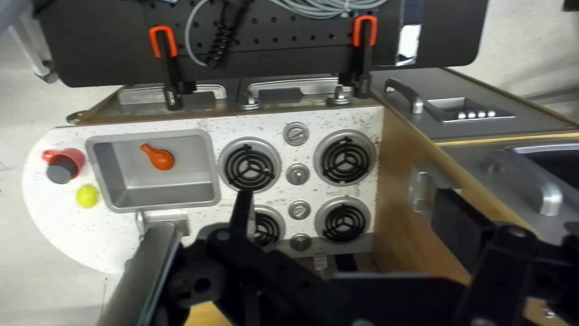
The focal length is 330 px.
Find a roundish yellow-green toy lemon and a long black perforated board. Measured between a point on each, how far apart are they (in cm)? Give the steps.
Roundish yellow-green toy lemon: pixel (87, 196), depth ≈ 67.9 cm
Long black perforated board: pixel (294, 57), depth ≈ 46.6 cm
Offset in the image plane ≈ 47.1 cm
Depth offset = 67.9 - 46.6 = 21.3 cm
Total distance = √(offset in the image plane² + depth offset²) = √(47.1² + 21.3²) = 51.7 cm
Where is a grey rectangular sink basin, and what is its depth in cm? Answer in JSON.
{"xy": [190, 168], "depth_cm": 77.5}
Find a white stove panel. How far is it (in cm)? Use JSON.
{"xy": [299, 192], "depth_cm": 74.6}
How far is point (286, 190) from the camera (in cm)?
74.1
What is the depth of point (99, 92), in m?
1.178
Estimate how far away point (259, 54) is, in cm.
46.2
